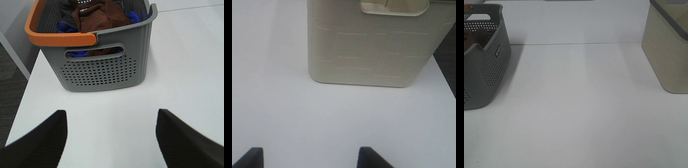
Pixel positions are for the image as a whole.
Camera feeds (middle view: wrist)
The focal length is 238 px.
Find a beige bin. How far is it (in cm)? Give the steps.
Pixel: (372, 41)
Edge pixels: (307, 41), (441, 41)
Apparent size = 441 - 307 = 134 px
Physical size ≈ 19.9 cm
Distance from the camera = focal length × physical size / apparent size = 238 × 19.9 / 134 = 35.3 cm
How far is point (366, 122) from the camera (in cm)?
41.0
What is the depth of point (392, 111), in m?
0.43
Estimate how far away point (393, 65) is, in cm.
40.4
